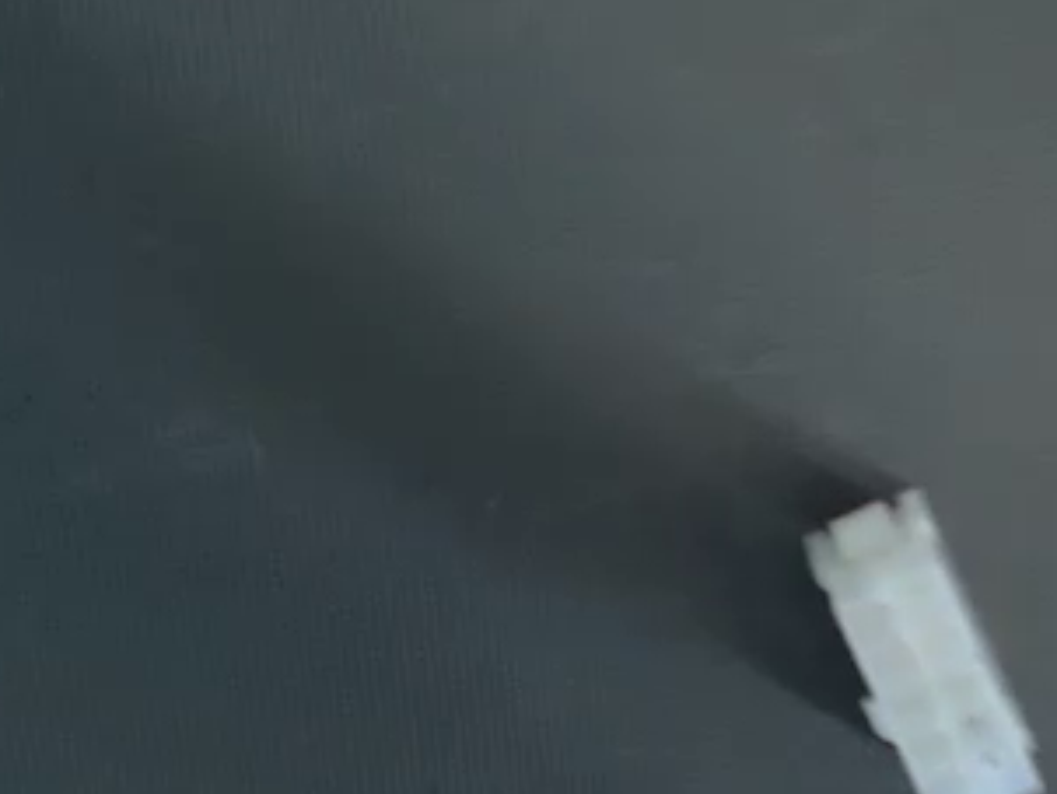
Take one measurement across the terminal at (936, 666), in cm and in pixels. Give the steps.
Actual size ≈ 1.2 cm
Endpoints: (863, 700), (987, 644)
Apparent size = √((987 − 863)² + (700 − 644)²) = 136 px
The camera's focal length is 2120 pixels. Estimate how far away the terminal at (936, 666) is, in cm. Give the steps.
Distance = focal length × actual size ÷ apparent size = 2120 × 1.2 ÷ 136 = 18.7 cm
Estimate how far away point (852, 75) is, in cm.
18.9
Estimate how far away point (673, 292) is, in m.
0.193
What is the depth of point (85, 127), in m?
0.185
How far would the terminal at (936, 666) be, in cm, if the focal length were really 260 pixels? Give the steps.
Distance = focal length × actual size ÷ apparent size = 260 × 1.2 ÷ 136 = 2.3 cm
